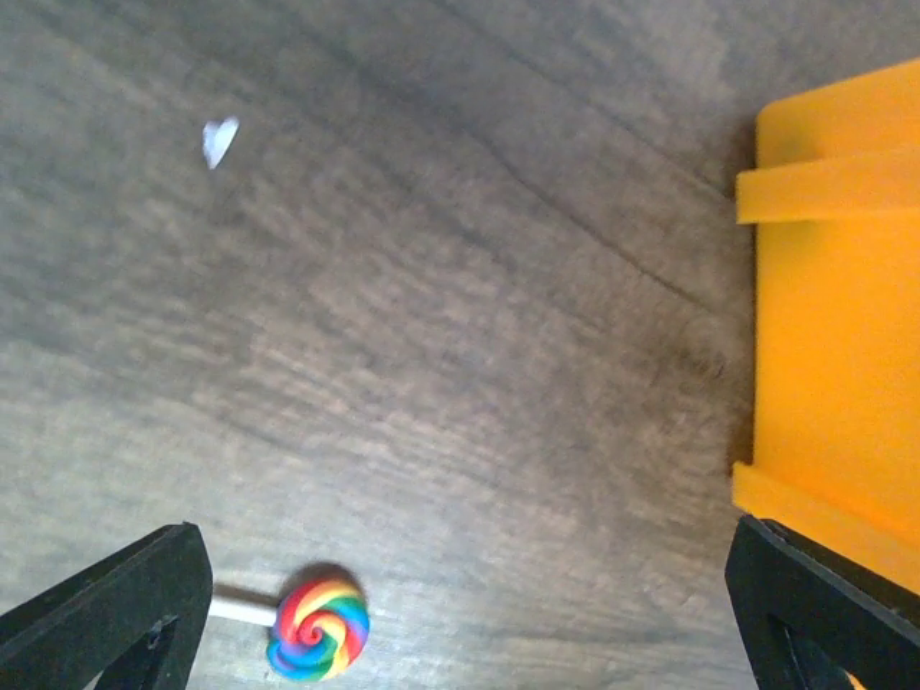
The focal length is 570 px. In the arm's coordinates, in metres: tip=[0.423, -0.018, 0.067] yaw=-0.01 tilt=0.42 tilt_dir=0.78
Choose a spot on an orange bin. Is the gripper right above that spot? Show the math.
Orange bin: pixel (831, 193)
Where the gripper would land: (403, 452)
Error right in the picture ≈ 0.099 m
Error up in the picture ≈ 0.065 m
Picture right, in the arm's axes = (cos(yaw), sin(yaw)) = (cos(-0.01), sin(-0.01)) = (1.000, -0.010)
Picture up, in the arm's axes = (-sin(yaw), cos(yaw)) = (0.010, 1.000)
Move = error right * picture right + error up * picture up = 0.099 * (1.000, -0.010) + 0.065 * (0.010, 1.000) = (0.100, 0.064) m
New position = tip + move = (0.423, -0.018) + (0.100, 0.064) = (0.523, 0.046) m
Length of the move = sqrt(0.100^2 + 0.064^2) = 0.119 m
Lined up (within 0.02 m)? 0.119 >= 0.02, so no
